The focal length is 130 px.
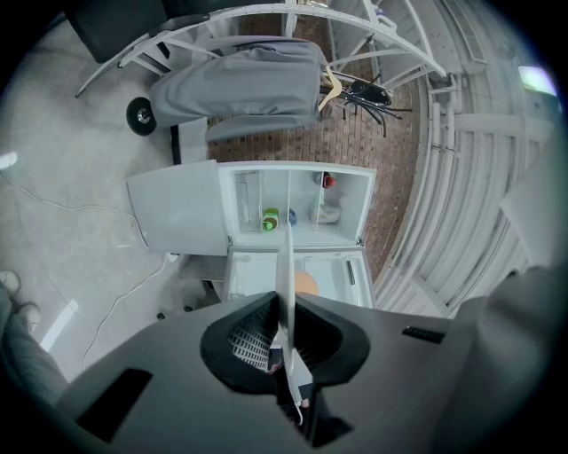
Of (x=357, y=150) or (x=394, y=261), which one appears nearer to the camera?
(x=357, y=150)

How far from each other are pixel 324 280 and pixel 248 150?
1.111m

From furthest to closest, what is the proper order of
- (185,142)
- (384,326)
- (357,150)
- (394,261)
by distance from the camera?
(394,261)
(357,150)
(185,142)
(384,326)

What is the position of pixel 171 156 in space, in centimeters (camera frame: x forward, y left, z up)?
(91.1, 98.5, 63.7)

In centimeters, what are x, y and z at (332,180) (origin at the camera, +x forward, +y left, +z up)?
(72.7, -29.2, 27.5)

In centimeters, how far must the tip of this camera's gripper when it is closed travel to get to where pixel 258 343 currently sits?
5.1

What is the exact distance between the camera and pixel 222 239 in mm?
685

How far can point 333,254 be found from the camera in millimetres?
700

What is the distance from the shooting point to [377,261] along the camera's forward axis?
165.5 centimetres

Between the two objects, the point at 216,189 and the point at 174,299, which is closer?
the point at 216,189

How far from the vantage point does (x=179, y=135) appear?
2.782ft

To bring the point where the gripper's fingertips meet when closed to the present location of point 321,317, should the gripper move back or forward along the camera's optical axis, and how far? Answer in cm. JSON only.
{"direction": "back", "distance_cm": 4.6}

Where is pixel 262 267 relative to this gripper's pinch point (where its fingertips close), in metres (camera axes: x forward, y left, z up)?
(0.564, 0.111, -0.154)

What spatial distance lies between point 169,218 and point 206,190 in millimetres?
296

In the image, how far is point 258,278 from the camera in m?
0.632

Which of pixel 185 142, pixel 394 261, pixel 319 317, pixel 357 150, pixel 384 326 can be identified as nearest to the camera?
pixel 384 326

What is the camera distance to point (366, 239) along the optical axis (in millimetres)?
1453

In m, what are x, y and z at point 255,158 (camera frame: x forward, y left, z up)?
(1.045, 0.227, 0.587)

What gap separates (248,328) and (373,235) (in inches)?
69.50

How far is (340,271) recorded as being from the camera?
661 mm

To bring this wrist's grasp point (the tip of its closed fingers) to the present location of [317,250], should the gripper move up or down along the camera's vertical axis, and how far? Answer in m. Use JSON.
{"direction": "down", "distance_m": 0.074}

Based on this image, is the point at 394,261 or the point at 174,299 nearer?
the point at 174,299

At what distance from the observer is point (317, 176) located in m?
0.878

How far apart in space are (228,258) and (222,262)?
62.1 centimetres

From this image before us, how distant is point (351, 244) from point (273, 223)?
519 millimetres

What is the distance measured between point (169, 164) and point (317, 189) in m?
1.318

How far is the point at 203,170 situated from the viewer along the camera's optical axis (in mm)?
521
